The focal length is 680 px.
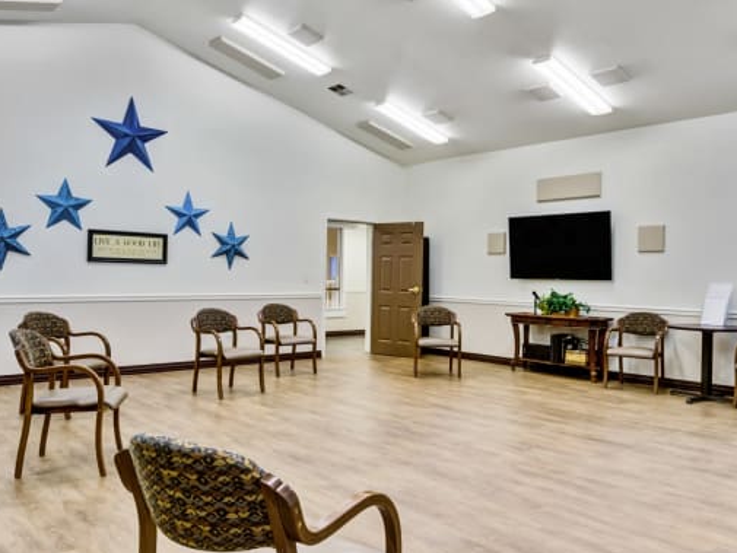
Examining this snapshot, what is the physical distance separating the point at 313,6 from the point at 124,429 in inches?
162

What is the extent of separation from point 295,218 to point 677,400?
518 cm

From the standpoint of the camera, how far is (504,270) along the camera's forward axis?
9208mm

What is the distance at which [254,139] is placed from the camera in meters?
8.86

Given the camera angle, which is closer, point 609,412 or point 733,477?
point 733,477

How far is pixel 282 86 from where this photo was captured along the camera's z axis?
28.3ft

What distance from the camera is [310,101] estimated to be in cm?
889

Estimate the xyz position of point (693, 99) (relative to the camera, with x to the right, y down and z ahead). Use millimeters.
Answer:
(3256, -1766, 6805)

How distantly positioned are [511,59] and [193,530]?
608 centimetres

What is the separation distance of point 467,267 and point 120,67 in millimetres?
5128

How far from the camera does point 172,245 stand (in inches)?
323

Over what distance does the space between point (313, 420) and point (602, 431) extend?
90.9 inches

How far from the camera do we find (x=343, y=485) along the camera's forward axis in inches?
156

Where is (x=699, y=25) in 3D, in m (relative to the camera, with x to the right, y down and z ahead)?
(2.69, -2.04, 5.53)

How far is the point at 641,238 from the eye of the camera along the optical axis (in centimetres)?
764

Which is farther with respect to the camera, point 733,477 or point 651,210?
point 651,210

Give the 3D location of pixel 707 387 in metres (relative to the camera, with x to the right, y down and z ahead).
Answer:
(3.35, 1.10, 6.74)

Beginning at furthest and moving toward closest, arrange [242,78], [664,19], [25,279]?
[242,78] → [25,279] → [664,19]

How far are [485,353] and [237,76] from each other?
16.2ft

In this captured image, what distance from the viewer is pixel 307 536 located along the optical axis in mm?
1537

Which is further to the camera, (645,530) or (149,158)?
(149,158)

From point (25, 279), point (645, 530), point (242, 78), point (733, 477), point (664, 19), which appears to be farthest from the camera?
point (242, 78)

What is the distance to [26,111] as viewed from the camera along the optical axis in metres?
7.15
